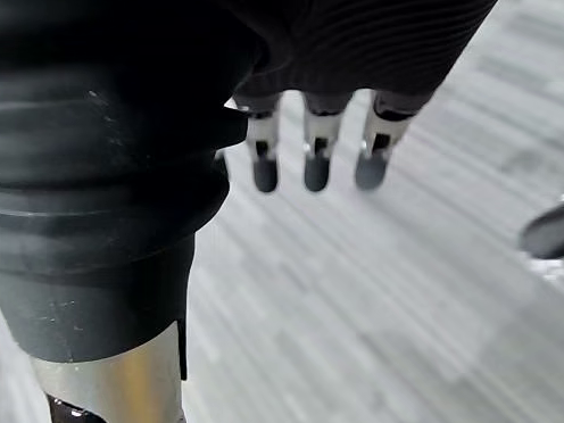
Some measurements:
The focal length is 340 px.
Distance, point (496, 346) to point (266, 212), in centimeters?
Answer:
Approximately 48.5 centimetres
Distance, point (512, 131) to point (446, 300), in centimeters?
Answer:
Approximately 28.6 centimetres
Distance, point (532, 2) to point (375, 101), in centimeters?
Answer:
Approximately 65.3 centimetres
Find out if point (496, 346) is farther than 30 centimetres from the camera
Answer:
Yes
